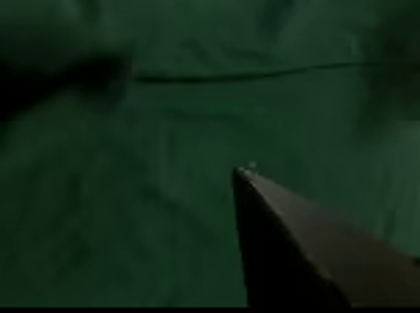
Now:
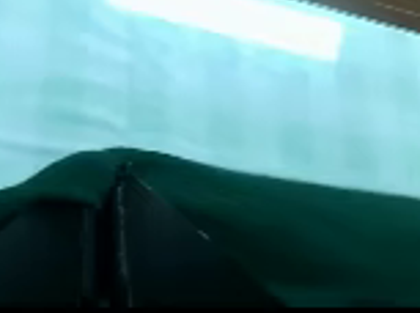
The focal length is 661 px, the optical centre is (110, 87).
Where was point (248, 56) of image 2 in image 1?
out of view
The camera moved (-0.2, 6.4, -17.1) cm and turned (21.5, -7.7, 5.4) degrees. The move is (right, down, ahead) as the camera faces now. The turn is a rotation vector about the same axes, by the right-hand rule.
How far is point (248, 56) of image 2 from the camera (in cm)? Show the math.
Match in image 1: out of view, so can't triangulate
Depth ≈ 61.3 cm
